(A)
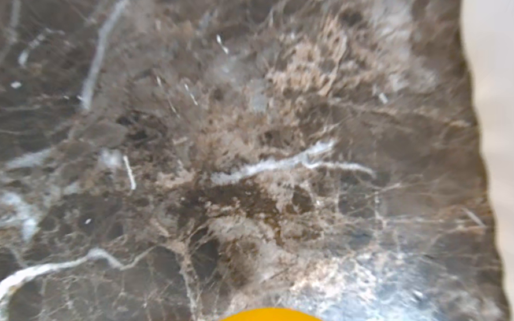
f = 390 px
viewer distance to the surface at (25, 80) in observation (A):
15.4 cm
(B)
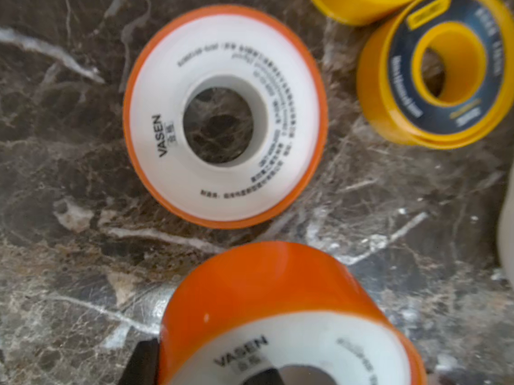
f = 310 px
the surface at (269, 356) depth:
7.6 cm
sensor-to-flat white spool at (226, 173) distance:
11.1 cm
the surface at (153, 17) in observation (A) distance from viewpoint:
14.8 cm
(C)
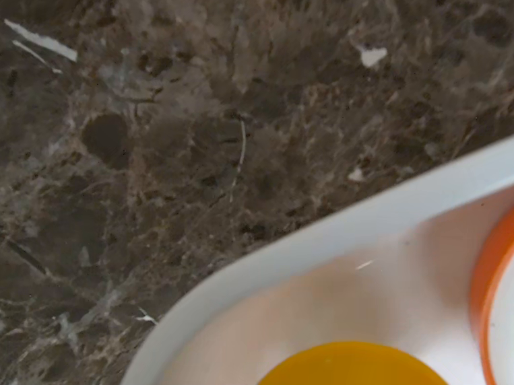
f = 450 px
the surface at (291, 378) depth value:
8.5 cm
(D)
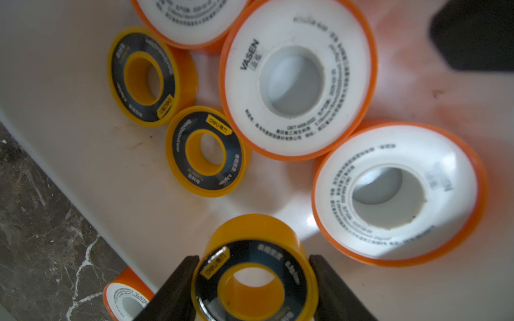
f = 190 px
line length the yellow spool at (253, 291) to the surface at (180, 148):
9.0 cm
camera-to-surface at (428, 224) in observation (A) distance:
14.2 cm
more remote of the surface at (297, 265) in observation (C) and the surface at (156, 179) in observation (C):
The surface at (156, 179) in observation (C)
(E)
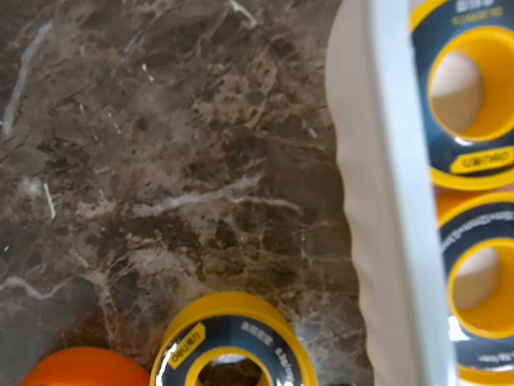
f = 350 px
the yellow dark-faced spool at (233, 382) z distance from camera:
13.6 cm
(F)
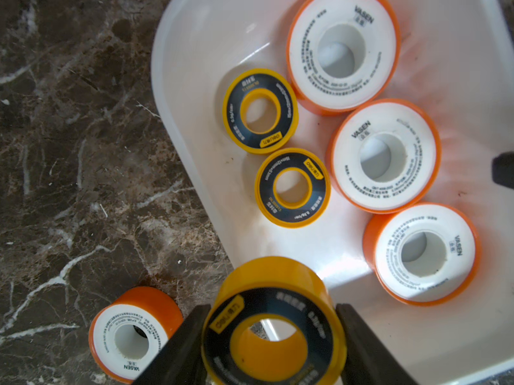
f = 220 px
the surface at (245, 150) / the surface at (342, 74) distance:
8.7 cm
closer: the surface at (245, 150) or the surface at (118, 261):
The surface at (245, 150)
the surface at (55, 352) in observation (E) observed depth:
12.6 cm
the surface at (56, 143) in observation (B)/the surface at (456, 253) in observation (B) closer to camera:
The surface at (56, 143) in observation (B)
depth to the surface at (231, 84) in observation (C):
14.1 cm
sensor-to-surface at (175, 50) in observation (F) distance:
12.0 cm
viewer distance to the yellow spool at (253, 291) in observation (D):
9.3 cm
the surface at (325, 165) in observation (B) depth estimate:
14.5 cm
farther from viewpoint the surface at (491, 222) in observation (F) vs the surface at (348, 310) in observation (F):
The surface at (491, 222) in observation (F)
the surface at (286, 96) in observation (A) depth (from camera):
14.5 cm
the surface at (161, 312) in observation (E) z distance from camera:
13.0 cm
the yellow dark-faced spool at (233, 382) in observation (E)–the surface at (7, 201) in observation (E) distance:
10.8 cm
